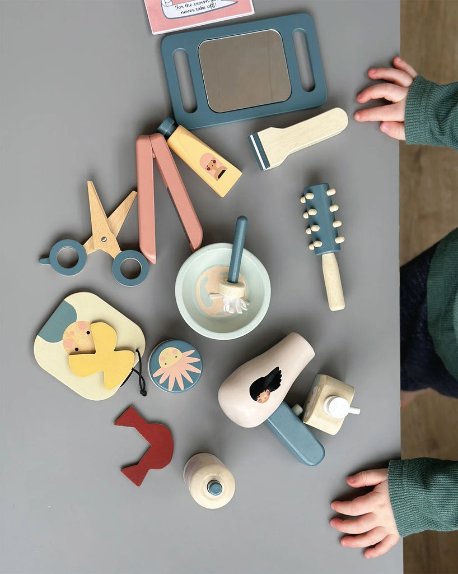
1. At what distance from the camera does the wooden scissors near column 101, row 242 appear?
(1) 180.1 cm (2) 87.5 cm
(2) 87.5 cm
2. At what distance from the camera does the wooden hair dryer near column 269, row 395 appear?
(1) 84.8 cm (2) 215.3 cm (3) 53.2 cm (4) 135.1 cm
(1) 84.8 cm
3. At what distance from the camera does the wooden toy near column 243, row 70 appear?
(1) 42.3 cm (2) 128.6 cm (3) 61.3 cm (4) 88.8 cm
(4) 88.8 cm
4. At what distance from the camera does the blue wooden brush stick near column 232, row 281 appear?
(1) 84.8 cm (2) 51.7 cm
(1) 84.8 cm
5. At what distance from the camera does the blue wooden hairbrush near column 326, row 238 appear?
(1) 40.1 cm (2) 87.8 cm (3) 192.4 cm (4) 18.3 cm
(2) 87.8 cm
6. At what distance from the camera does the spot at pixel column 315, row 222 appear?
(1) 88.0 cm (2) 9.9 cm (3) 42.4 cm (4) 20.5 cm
(1) 88.0 cm
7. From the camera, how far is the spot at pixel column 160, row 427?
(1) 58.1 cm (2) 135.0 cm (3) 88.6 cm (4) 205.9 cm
(3) 88.6 cm
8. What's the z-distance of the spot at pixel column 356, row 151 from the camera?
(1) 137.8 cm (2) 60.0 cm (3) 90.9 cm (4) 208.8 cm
(3) 90.9 cm
